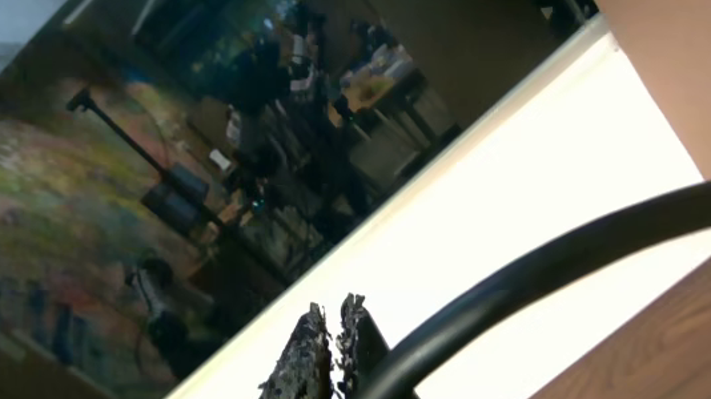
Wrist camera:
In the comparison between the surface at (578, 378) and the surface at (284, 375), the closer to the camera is the surface at (284, 375).
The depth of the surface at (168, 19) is 22 in.
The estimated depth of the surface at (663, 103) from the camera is 22 in.
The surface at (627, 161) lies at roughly 24 in from the camera.
